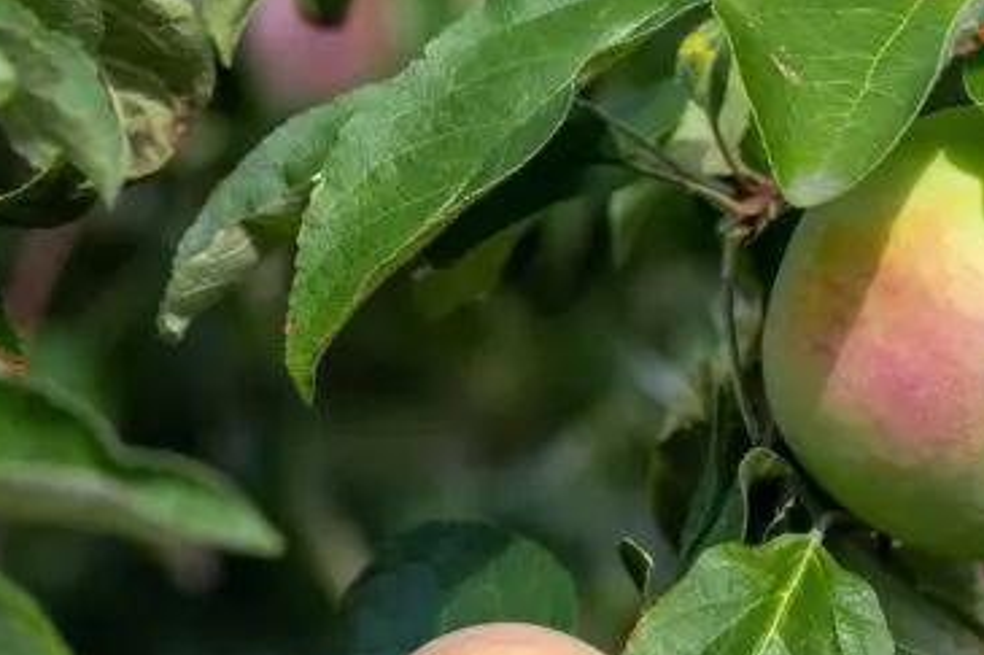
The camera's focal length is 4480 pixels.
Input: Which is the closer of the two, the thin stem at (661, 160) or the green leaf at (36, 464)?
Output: The green leaf
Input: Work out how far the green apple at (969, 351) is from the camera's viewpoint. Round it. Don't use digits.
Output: Seventy-one centimetres
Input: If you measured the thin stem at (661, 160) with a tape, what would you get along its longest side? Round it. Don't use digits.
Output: Three centimetres
